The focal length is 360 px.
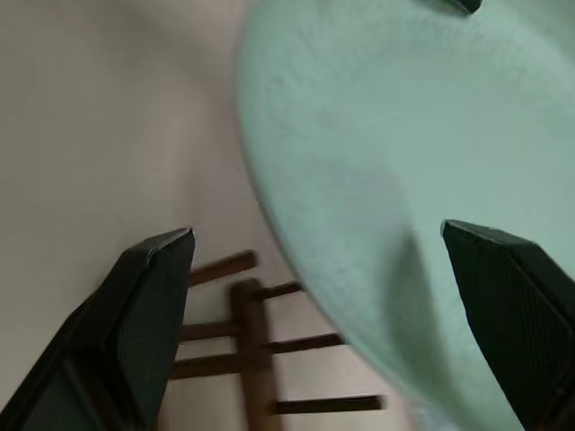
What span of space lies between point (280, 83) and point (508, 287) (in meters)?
0.089

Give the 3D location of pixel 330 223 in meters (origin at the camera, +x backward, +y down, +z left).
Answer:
(-0.105, 0.002, -0.014)

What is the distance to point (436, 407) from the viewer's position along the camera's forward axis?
0.299ft

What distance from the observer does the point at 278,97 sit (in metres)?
0.116

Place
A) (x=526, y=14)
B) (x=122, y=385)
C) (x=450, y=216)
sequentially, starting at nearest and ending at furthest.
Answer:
(x=122, y=385) → (x=450, y=216) → (x=526, y=14)

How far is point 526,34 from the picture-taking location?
18.1 centimetres

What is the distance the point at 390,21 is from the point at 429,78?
0.031 meters

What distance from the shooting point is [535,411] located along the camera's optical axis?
0.221 feet

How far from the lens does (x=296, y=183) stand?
0.347ft

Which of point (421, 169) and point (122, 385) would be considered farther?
point (421, 169)

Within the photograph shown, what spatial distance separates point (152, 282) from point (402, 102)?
0.400ft

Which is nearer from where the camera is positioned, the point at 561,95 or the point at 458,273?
the point at 458,273

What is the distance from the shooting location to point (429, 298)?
108 mm

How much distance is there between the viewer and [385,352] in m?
0.093

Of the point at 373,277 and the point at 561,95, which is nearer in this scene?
the point at 373,277

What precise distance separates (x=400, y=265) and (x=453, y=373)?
0.033 m

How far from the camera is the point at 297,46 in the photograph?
12.7cm

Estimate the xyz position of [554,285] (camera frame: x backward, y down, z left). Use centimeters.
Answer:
(-6.5, 1.3, -5.0)

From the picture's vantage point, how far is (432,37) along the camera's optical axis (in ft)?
0.545

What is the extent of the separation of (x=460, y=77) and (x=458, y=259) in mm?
115

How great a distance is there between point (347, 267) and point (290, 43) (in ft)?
0.266

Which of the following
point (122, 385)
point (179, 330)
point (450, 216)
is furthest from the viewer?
point (450, 216)

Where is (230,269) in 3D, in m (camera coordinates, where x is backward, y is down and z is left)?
(-0.137, 0.021, 0.020)
